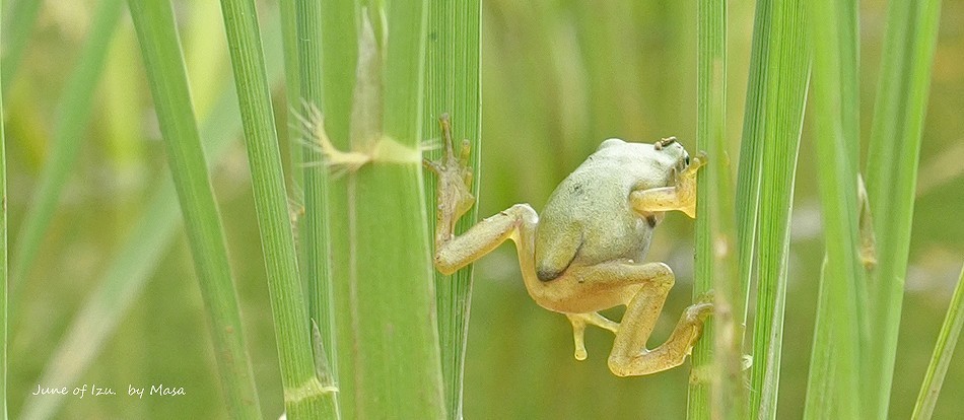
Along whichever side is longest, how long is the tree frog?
2.2 inches.
